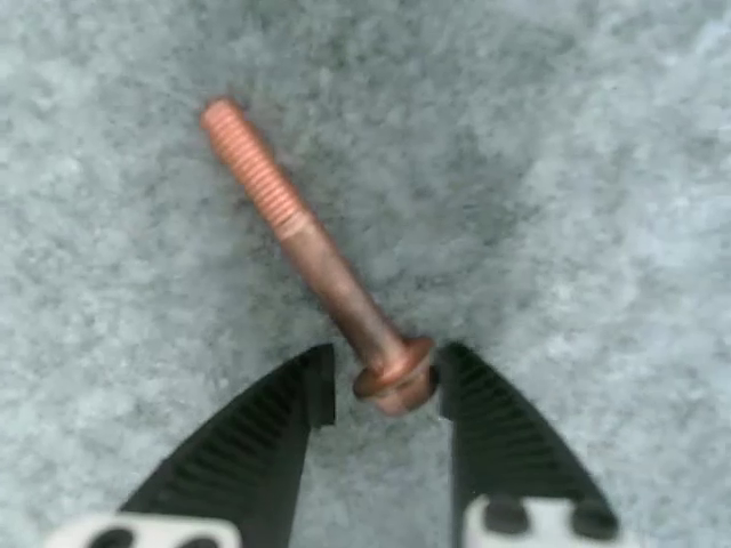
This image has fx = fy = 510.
### Estimate the distance from the camera to point (95,75).
10.7 centimetres

### Estimate the distance from the camera to point (593,238).
11.7 centimetres

### Estimate the distance from the camera to the copper bolt at (304,246).
10.8 centimetres

### Estimate the distance from the camera to point (95,99).
10.8 centimetres

### Estimate the distance from the camera to point (226,346).
12.4 centimetres

### Estimate the distance from the camera to point (464,427).
9.9 centimetres

### Estimate how far from the lens point (627,193) is.
11.4 centimetres

